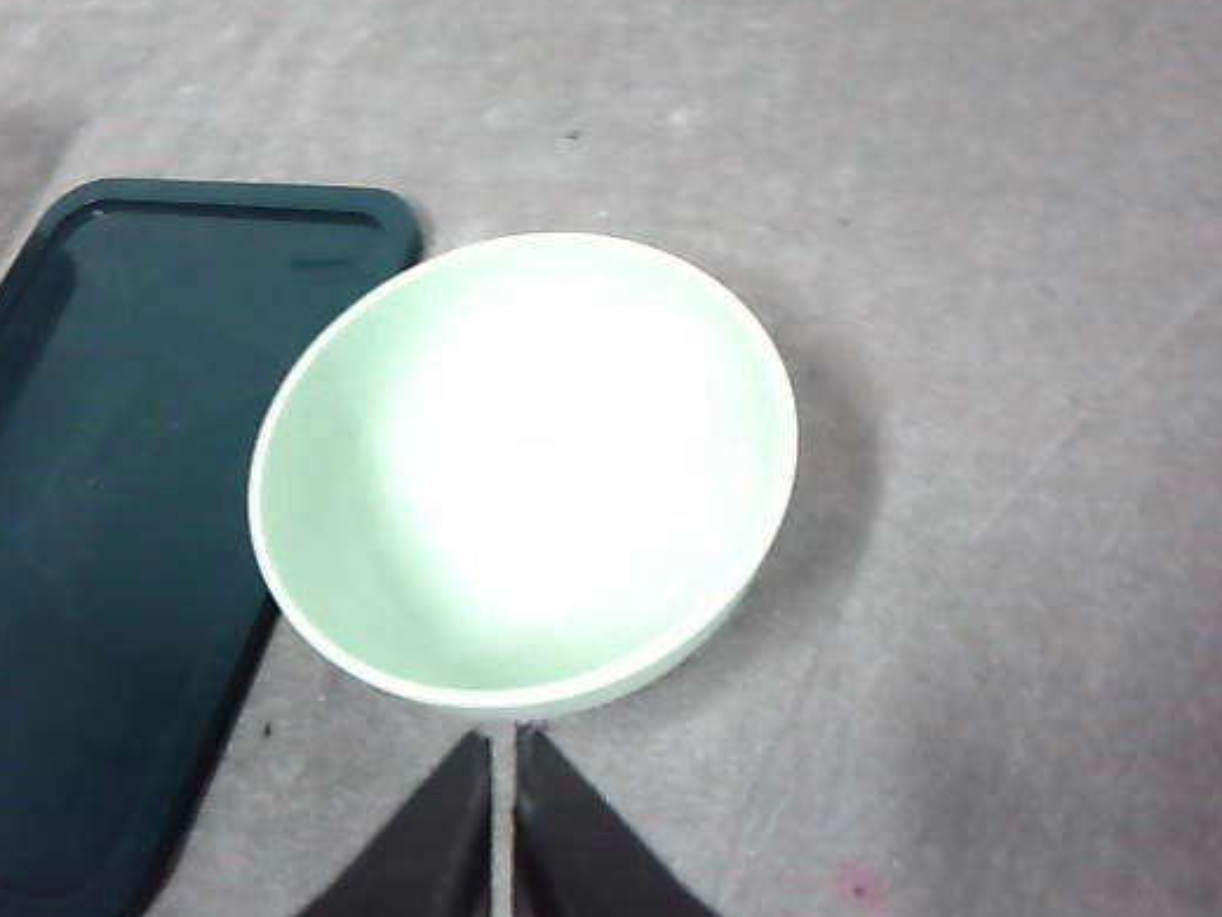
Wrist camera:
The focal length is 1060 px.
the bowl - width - 135 millimetres
